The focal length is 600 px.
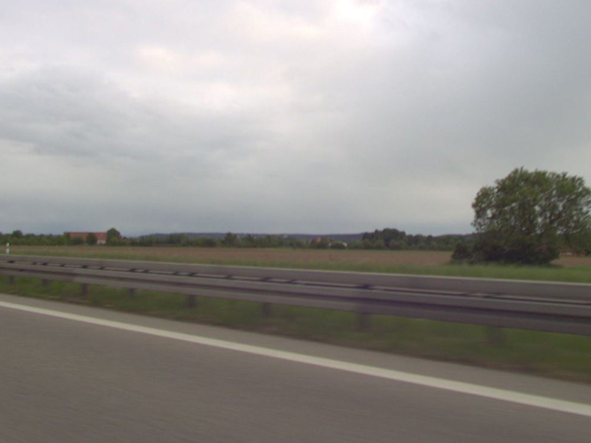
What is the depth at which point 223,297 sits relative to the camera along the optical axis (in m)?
10.1

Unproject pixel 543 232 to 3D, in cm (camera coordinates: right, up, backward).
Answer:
(3107, -130, -7403)

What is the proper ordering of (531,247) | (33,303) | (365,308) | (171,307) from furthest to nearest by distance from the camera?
(531,247), (33,303), (171,307), (365,308)

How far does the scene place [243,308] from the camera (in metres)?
10.8

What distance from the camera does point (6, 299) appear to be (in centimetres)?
1376

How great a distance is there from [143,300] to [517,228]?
66.1m

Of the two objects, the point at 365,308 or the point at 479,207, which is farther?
the point at 479,207

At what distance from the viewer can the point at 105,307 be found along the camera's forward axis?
464 inches

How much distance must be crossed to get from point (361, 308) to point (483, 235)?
7325 centimetres

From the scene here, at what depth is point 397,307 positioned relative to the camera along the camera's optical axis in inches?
306

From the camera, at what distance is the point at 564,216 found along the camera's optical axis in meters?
72.4

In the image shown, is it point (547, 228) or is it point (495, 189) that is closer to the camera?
point (547, 228)

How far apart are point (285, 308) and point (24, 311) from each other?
5093mm

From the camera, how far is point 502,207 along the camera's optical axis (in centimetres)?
7559

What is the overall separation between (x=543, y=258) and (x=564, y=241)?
3183mm

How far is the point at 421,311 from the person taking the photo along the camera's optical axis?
7.51 meters

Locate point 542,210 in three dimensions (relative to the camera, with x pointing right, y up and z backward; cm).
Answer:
(2933, 131, -7021)

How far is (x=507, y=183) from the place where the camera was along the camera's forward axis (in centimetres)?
7824

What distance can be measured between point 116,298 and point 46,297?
1.99m

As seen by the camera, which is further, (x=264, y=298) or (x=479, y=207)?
(x=479, y=207)

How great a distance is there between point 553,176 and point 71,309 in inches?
3058

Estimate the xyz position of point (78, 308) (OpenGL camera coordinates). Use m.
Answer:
(-4.34, -1.69, -12.20)

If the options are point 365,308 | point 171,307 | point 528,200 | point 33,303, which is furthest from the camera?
point 528,200
